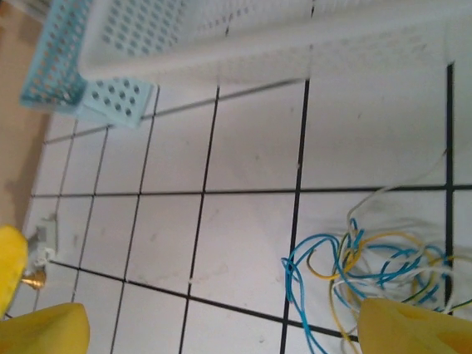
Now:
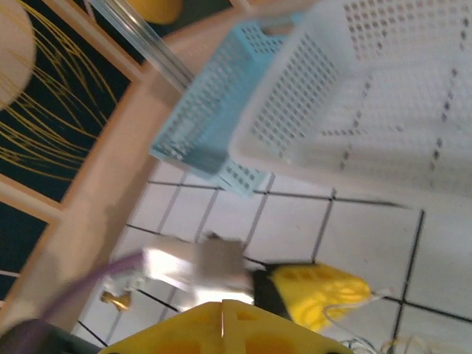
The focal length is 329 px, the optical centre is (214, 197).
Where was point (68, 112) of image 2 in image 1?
out of view
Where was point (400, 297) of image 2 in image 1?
[295, 186]
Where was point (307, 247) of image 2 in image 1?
[199, 162]
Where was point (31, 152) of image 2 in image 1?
out of view
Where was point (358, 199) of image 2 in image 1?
[242, 91]
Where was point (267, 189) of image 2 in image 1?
[154, 111]
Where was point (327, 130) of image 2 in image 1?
[202, 23]
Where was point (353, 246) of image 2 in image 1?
[243, 145]
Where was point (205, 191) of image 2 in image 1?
[97, 134]
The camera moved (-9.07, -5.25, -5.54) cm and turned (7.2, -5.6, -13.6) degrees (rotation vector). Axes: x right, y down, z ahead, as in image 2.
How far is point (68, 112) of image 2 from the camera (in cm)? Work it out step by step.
Same point in image 1: out of view, so can't triangulate
Depth by eye ≈ 64.2 cm
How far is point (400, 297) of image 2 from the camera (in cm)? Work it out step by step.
Same point in image 1: (295, 186)
Lens distortion: small
Without the rotation = (295, 186) rotated by (-7.2, 5.6, 13.6) degrees = (326, 251)
Disparity in x = 326 - 400 = -74 px
Pixels from centre = 326 - 214 = 112 px
Depth = (focal length · move right - pixels from centre · move ahead) / disparity = (329 · (-9.07) - 112 · (-5.54)) / (-74) = (-2984.03 - (-620.48)) / (-74) = -2363.55 / (-74) = 31.9 cm
